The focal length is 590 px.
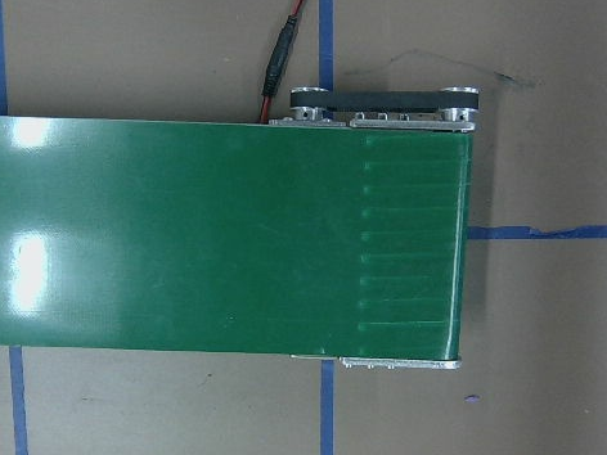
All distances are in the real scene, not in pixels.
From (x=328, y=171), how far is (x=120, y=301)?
0.538ft

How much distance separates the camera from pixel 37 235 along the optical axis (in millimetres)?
392

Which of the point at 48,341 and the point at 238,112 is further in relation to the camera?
the point at 238,112

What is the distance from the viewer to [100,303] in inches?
15.60

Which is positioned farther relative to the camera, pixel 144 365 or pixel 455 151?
pixel 144 365

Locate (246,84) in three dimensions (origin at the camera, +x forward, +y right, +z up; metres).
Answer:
(0.449, -0.043, 0.107)

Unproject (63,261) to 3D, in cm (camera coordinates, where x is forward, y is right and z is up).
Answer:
(39.4, -16.0, -2.3)

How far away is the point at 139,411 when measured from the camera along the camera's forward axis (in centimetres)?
46.7

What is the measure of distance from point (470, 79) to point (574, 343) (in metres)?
0.222

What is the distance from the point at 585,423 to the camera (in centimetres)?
47.3

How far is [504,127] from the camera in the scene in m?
0.454

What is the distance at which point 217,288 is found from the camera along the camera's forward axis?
39.5 cm

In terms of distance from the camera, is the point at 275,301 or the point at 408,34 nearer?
the point at 275,301

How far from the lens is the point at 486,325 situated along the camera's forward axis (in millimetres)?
466

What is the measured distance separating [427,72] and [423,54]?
1.3cm

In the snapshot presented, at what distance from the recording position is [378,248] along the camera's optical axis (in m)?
0.394

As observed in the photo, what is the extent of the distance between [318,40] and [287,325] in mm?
212

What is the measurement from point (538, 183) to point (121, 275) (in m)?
0.314

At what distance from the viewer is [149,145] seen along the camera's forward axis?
0.386 m

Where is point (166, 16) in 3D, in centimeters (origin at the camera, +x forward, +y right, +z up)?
(44.4, -10.1, 15.6)

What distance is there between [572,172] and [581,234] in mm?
48
